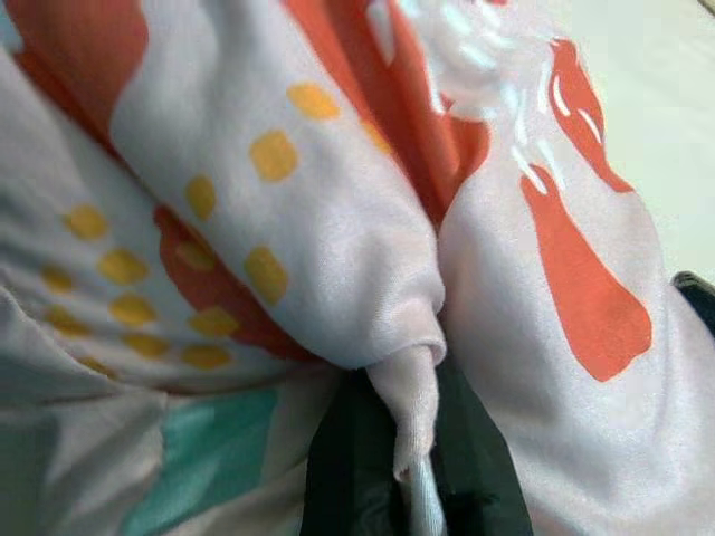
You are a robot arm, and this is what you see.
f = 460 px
When you look at this picture and think about how far things are from the camera, which would you say is nearer, the surface at (449, 513) or the surface at (473, 259)?
=> the surface at (449, 513)
Depth estimate for the pillow cloth located at (335, 257), please. Answer in inches.
=> ~2.6 inches
Judging from the image, how far is the surface at (111, 93) from the pillow cloth located at (335, 257), in inches?
=> ~1.7 inches
please estimate depth for the surface at (62, 201)
Answer in inches.
=> ~3.1 inches
